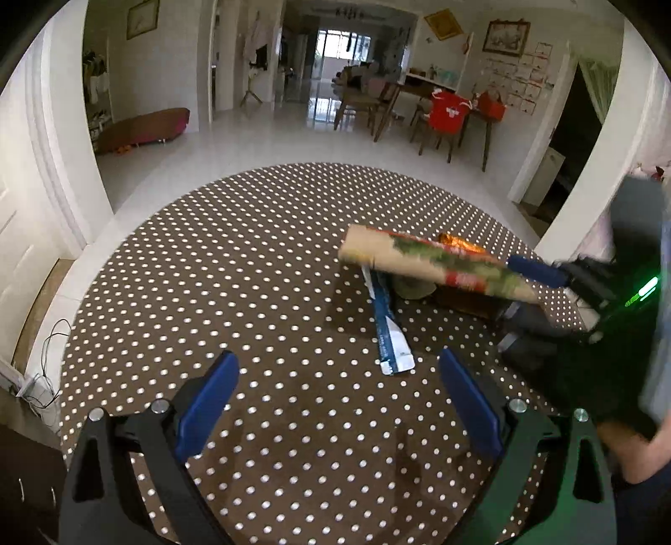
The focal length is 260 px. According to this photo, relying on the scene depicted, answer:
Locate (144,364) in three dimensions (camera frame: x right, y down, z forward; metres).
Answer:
(-0.153, 0.067, 0.155)

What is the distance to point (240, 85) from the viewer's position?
10.138ft

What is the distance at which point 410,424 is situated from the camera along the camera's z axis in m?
0.16

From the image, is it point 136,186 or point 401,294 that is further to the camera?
point 136,186

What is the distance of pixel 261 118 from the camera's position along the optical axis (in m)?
2.81

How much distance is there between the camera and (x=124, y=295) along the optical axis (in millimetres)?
183

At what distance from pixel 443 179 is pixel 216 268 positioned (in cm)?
250.2

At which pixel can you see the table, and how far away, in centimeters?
(209, 273), 22.0 centimeters

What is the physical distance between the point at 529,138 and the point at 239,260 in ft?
10.08

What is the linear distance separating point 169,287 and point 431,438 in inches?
9.97

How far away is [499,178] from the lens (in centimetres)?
248.9

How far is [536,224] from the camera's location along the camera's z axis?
2104mm

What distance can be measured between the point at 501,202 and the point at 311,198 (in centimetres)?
268.1

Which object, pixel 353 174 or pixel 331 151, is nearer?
pixel 353 174

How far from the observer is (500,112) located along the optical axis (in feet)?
7.21

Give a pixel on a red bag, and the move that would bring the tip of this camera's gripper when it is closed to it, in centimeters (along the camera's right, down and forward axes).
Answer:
(448,112), offset (116.7, -178.5, 199.8)

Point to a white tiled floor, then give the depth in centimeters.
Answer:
(273, 138), 229.6 centimeters

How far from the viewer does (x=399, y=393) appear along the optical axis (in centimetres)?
17.7

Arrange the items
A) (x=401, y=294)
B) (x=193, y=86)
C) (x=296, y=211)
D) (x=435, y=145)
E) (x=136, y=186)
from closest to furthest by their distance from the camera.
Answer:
(x=401, y=294)
(x=296, y=211)
(x=136, y=186)
(x=193, y=86)
(x=435, y=145)

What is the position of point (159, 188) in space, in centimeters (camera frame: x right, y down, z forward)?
(-136.2, -69.4, 154.1)
